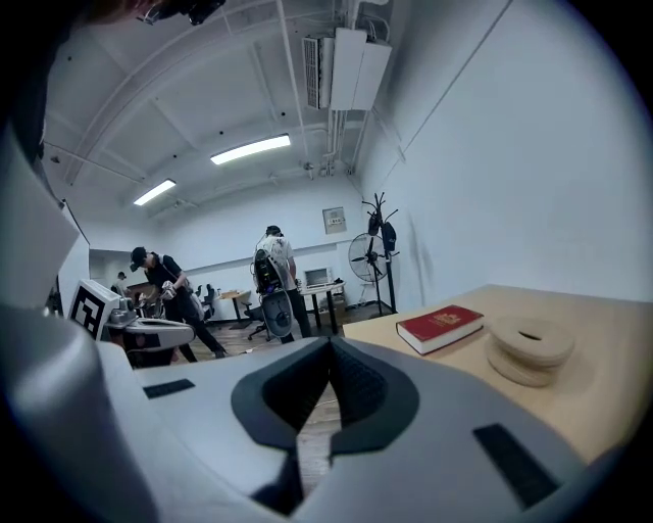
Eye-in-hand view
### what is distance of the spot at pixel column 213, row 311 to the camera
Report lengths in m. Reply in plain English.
2.81 m or so.

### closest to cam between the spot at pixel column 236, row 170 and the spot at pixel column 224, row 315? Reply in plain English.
The spot at pixel column 236, row 170 sits closer.

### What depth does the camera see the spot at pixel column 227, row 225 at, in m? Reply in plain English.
It's about 3.07 m away.

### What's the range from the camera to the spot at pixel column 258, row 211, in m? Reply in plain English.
3.10 m.

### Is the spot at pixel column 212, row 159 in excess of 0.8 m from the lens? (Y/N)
Y

